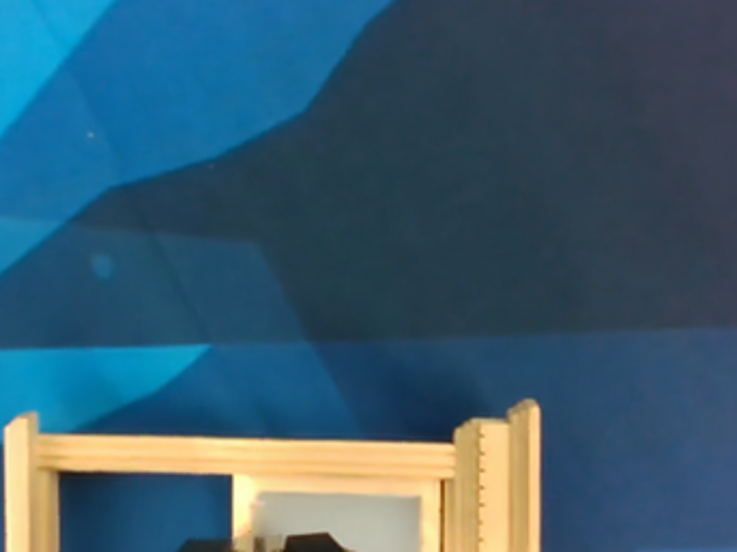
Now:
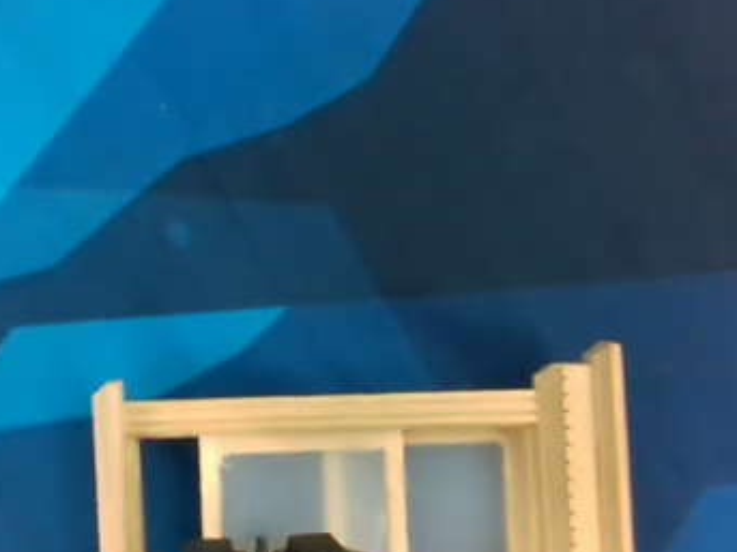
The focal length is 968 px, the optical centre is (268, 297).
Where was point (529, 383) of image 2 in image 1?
[450, 437]
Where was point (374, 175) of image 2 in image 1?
[304, 213]
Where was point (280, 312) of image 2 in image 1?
[202, 350]
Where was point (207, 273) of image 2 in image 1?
[129, 307]
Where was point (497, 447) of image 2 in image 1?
[414, 501]
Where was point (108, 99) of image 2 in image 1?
[34, 126]
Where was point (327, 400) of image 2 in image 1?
[240, 444]
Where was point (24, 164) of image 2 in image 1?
out of view
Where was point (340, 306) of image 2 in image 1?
[264, 346]
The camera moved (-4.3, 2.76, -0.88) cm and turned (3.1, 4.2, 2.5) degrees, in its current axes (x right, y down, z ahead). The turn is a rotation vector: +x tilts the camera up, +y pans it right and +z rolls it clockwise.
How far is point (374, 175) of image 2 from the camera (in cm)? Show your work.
In image 1: (304, 213)
Lens distortion: small
Corrected for the turn = (304, 213) rotated by (-3.1, -4.2, -2.5) degrees = (230, 266)
Disparity in x = 230 - 374 = -144 px
Pixels from centre = 230 - 268 = -38 px
Depth = (focal length · move right - pixels from centre · move ahead) / disparity = (968 · (-4.3) - (-38) · (-0.88)) / (-144) = (-4162.4 - 33.44) / (-144) = -4195.84 / (-144) = 29.1 cm
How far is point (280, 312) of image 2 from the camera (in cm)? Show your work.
In image 1: (202, 350)
Lens distortion: small
Corrected for the turn = (202, 350) rotated by (-3.1, -4.2, -2.5) degrees = (133, 408)
Disparity in x = 133 - 280 = -147 px
Pixels from centre = 133 - 268 = -135 px
Depth = (focal length · move right - pixels from centre · move ahead) / disparity = (968 · (-4.3) - (-135) · (-0.88)) / (-147) = (-4162.4 - 118.8) / (-147) = -4281.2 / (-147) = 29.1 cm
